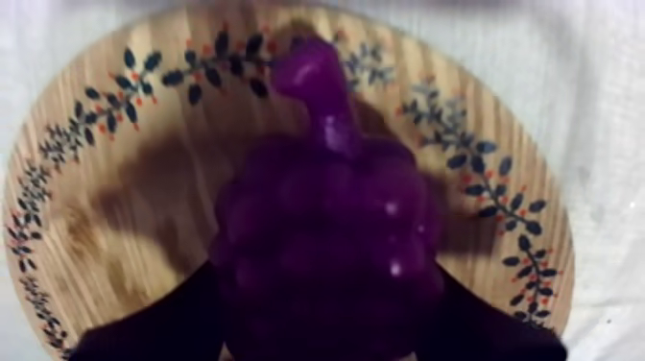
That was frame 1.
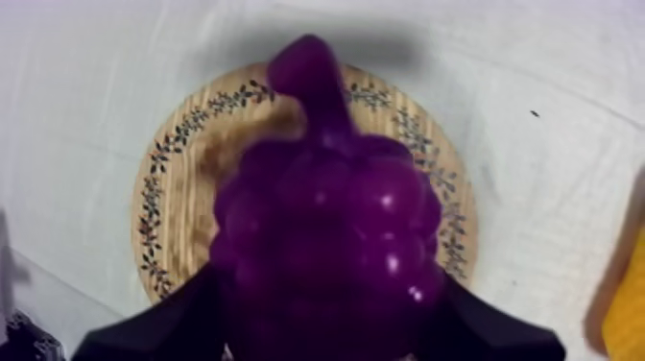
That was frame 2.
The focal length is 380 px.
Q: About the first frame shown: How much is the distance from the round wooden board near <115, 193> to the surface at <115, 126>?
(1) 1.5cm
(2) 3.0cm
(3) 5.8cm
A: (2) 3.0cm
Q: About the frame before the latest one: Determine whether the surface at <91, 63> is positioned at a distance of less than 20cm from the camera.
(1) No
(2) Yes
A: (2) Yes
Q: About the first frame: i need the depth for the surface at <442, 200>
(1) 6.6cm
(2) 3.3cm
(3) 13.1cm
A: (3) 13.1cm
